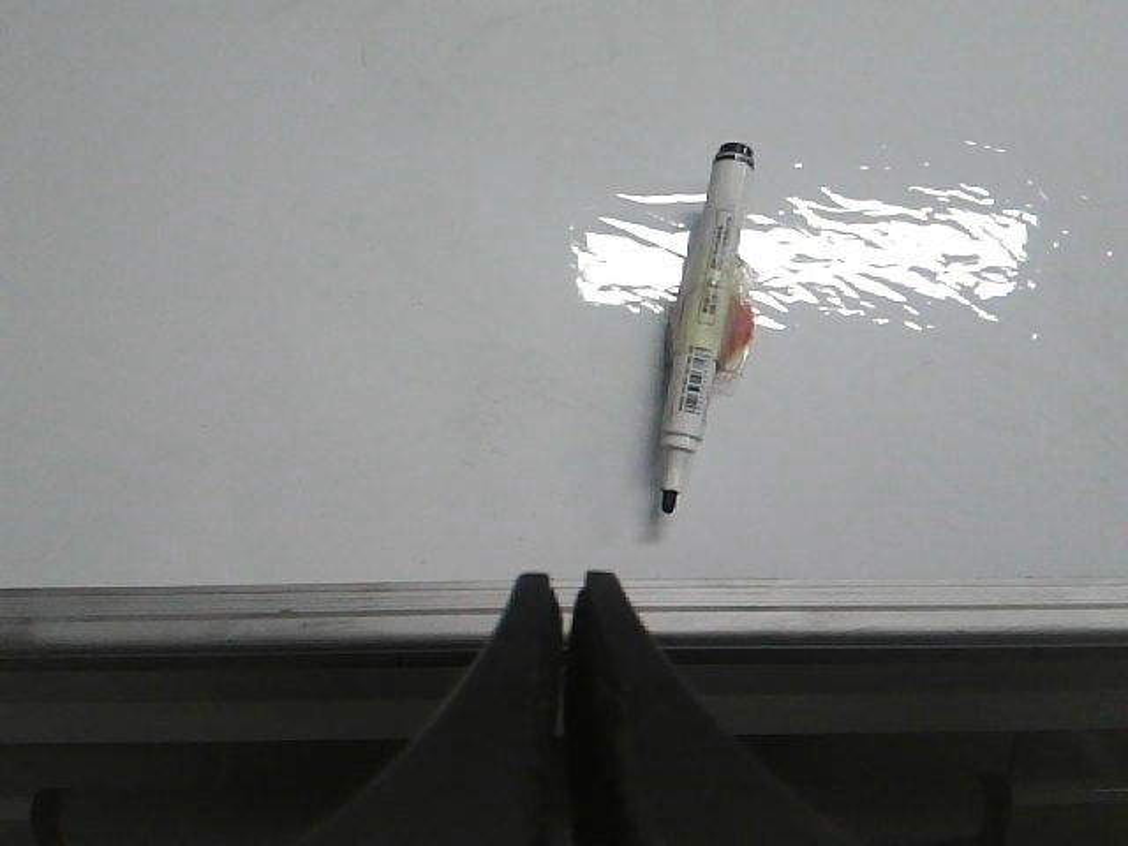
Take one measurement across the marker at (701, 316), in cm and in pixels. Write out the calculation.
Physical span: about 12.6 cm
Edge pixels: (661, 481), (745, 144)
Apparent span = sqrt((745 - 661)^2 + (481 - 144)^2) = 347 px
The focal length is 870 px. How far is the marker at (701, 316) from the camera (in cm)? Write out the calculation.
Distance from the camera = focal length * physical span / apparent span = 870 * 12.6 / 347 = 31.6 cm
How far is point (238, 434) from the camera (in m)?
0.30
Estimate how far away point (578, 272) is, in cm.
33.1
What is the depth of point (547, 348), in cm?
32.0
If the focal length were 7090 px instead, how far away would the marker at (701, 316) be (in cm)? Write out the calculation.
Distance from the camera = focal length * physical span / apparent span = 7090 * 12.6 / 347 = 257.4 cm
